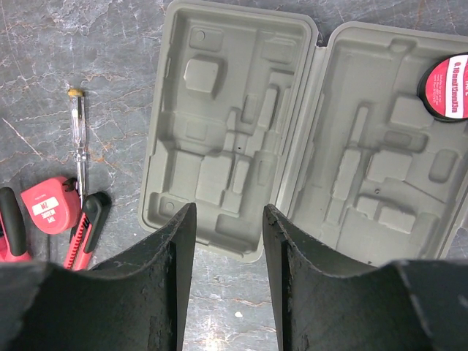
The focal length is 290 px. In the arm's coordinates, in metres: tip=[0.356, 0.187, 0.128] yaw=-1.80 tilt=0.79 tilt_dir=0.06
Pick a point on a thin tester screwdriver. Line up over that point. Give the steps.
Thin tester screwdriver: at (77, 134)
Spot straight below the gripper: (263, 179)
Gap right in the image ≈ -0.190 m
Gap up in the image ≈ 0.042 m
Image right, in the arm's axes = (cos(yaw), sin(yaw)) = (cos(-1.80), sin(-1.80)) = (-0.227, -0.974)
Image up, in the arm's axes = (-sin(yaw), cos(yaw)) = (0.974, -0.227)
Move = gap right * image right + gap up * image up = -0.190 * (-0.227, -0.974) + 0.042 * (0.974, -0.227) = (0.084, 0.176) m
Target = tip + move = (0.356, 0.187) + (0.084, 0.176) = (0.440, 0.363) m
Length of the move = sqrt(0.084^2 + 0.176^2) = 0.195 m
Lined up before moving (within 0.02 m)? 0.195 >= 0.02, so no
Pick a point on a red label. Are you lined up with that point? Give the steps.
Red label: at (448, 86)
Spot straight below the gripper: (263, 179)
Gap right in the image ≈ 0.128 m
Gap up in the image ≈ 0.071 m
Image right, in the arm's axes = (cos(yaw), sin(yaw)) = (cos(-1.80), sin(-1.80)) = (-0.227, -0.974)
Image up, in the arm's axes = (-sin(yaw), cos(yaw)) = (0.974, -0.227)
Move = gap right * image right + gap up * image up = 0.128 * (-0.227, -0.974) + 0.071 * (0.974, -0.227) = (0.040, -0.141) m
Target = tip + move = (0.356, 0.187) + (0.040, -0.141) = (0.396, 0.046) m
Length of the move = sqrt(0.040^2 + (-0.141)^2) = 0.147 m
Lined up (within 0.02 m)? 0.147 >= 0.02, so no
